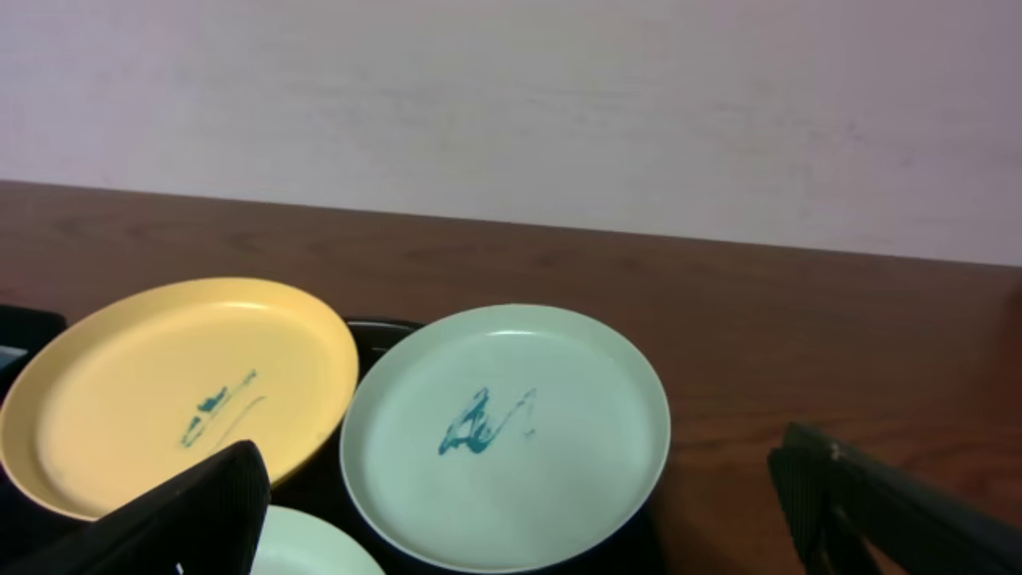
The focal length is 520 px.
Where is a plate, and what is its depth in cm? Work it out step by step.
Pixel: (505, 432)
Edge pixels: (342, 439), (669, 439)
Apparent size = 669 - 342 = 327 px
True size: about 19.0 cm
Depth = focal length * true size / apparent size = 520 * 19.0 / 327 = 30.2 cm
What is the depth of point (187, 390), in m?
0.35
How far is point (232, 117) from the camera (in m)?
0.56
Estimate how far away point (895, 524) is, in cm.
6.7
